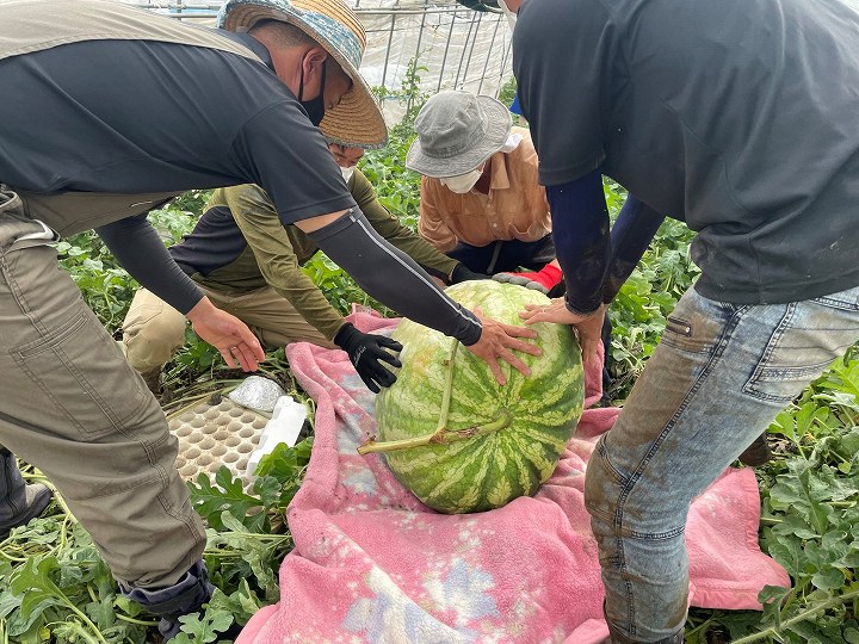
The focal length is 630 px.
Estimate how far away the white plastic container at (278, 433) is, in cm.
277.5
